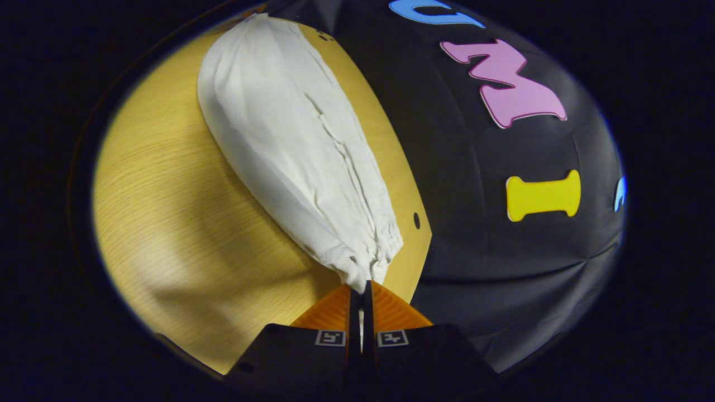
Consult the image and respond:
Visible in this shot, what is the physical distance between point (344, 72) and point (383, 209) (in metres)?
0.50

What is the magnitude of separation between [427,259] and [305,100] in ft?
2.41

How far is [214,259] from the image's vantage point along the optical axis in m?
0.10

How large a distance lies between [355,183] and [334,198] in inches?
2.94

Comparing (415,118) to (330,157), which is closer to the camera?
(330,157)

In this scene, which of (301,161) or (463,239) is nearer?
(301,161)

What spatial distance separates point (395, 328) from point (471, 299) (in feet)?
2.17

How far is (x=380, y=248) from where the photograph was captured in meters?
0.28

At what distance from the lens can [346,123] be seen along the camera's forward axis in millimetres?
301

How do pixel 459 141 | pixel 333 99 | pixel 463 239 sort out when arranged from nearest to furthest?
1. pixel 333 99
2. pixel 459 141
3. pixel 463 239

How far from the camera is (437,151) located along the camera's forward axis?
518mm

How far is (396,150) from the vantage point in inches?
21.31

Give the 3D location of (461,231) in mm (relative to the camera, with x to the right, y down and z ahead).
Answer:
(392, 114, 598)

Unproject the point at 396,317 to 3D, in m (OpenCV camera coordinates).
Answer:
(0.022, 0.075, 0.084)

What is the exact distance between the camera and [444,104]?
1.360ft

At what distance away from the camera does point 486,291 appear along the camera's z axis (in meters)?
0.47

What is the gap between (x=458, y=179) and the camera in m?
0.52
